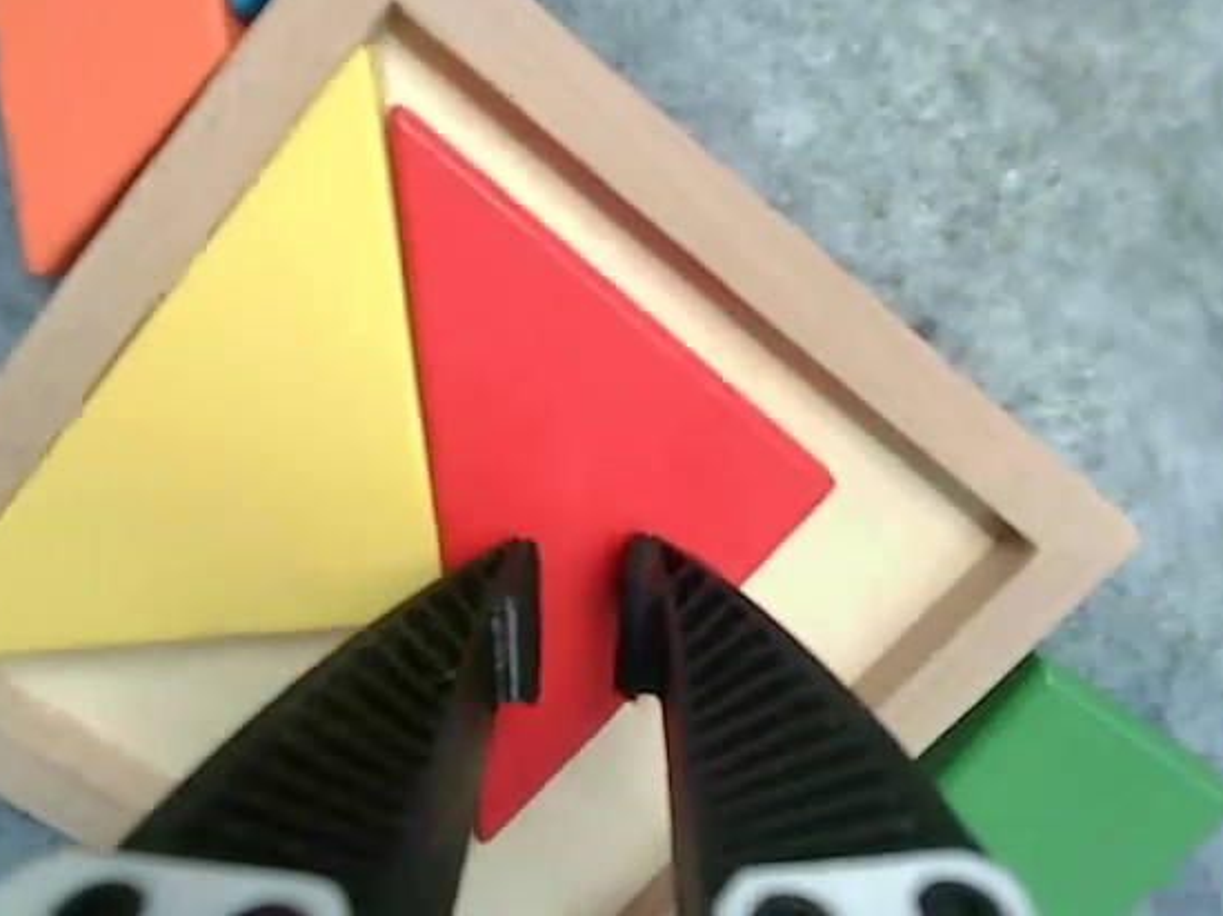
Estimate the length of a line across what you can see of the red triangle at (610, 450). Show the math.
Physical size ~ 4.3 cm
Edges: (431, 474), (777, 428)
Size in pixels = sqrt((777 - 431)**2 + (474 - 428)**2) = 349 px
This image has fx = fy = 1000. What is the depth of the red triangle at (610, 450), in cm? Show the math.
Distance = focal length * physical size / size in pixels = 1000 * 4.3 / 349 = 12.3 cm
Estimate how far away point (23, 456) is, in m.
0.115
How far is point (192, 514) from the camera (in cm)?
11.7
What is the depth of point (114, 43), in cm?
10.5
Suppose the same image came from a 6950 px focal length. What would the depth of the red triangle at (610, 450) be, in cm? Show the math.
Distance = focal length * physical size / size in pixels = 6950 * 4.3 / 349 = 85.6 cm
